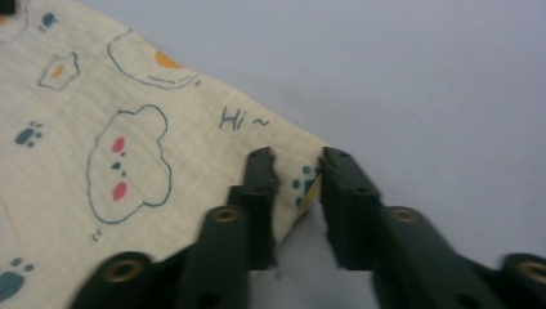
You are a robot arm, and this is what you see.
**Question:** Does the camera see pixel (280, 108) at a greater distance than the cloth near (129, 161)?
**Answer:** Yes.

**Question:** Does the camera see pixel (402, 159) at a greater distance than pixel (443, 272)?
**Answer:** Yes.

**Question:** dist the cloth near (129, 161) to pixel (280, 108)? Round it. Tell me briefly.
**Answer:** roughly 0.08 metres

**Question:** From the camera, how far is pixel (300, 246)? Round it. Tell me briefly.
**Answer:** Its depth is about 0.12 metres.

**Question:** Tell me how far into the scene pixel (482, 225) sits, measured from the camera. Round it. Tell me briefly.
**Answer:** The camera is 0.12 metres from pixel (482, 225).

